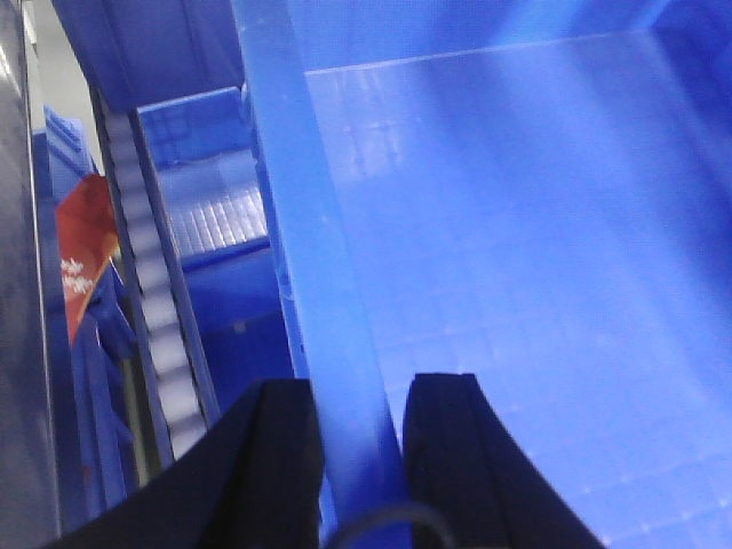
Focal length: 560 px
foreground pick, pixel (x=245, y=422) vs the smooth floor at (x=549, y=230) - Pixel (x=245, y=422)
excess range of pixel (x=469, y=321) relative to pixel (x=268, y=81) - 14.5 centimetres
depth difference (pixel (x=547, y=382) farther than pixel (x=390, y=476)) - 17.7 centimetres
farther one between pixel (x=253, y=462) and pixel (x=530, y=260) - Pixel (x=530, y=260)
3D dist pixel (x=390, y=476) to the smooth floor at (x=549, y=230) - 24.6 centimetres
